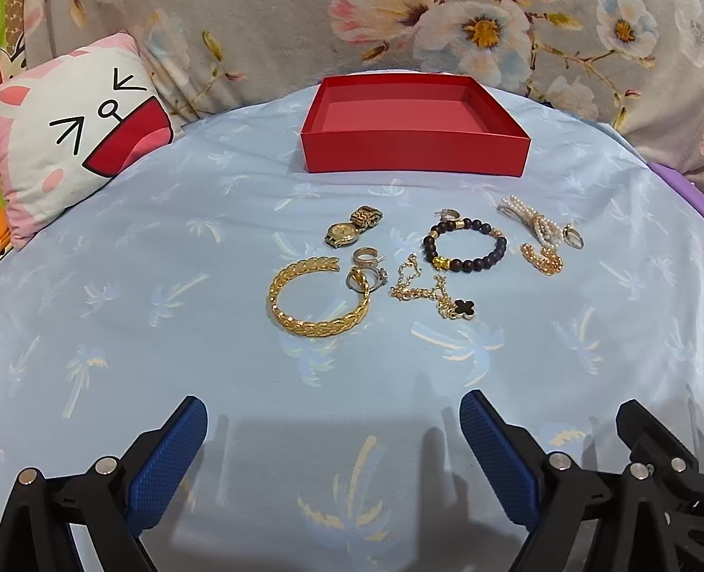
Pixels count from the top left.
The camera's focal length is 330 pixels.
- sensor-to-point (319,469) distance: 4.6 in
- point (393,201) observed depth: 10.8 in
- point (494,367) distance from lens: 5.9 in
